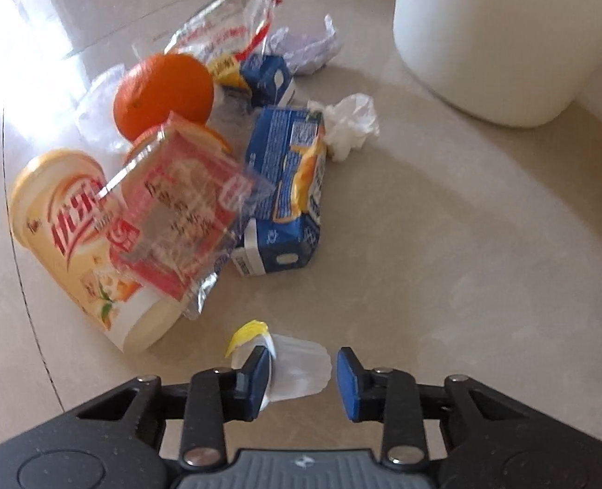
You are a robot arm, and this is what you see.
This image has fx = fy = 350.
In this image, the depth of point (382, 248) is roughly 22.6 cm.
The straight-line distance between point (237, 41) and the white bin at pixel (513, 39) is 20.6 cm.
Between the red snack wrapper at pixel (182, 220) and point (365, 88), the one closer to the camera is the red snack wrapper at pixel (182, 220).
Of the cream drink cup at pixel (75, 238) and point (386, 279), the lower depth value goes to the cream drink cup at pixel (75, 238).
